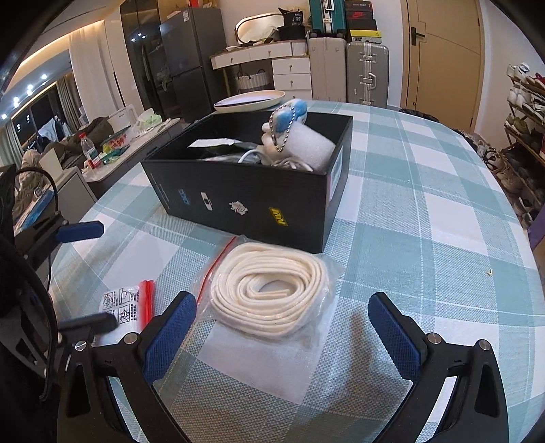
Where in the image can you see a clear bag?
(273, 296)

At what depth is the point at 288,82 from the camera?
58.91 inches

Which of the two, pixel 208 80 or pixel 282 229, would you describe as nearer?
pixel 282 229

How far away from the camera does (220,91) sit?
71.04 inches

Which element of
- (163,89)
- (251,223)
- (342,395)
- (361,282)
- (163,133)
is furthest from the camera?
(163,89)

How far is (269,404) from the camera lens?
3.67 inches

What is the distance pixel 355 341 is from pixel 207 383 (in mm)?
98

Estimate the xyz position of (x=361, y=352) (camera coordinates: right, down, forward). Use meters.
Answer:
(0.049, 0.072, 0.109)

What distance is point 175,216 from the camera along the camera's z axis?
0.689 feet

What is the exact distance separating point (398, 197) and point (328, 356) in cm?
17.3

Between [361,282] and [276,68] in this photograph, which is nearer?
[361,282]

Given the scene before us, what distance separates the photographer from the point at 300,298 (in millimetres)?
116

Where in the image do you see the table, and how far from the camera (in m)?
(426, 211), 0.181 m

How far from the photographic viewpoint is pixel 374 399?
3.42 inches

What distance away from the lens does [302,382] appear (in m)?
0.101

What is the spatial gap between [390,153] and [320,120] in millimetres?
147

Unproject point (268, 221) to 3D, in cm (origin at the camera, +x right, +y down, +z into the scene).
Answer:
(-1.0, -1.1, 15.1)

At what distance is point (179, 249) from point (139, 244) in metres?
0.061

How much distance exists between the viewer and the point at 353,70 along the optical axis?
1.207 metres
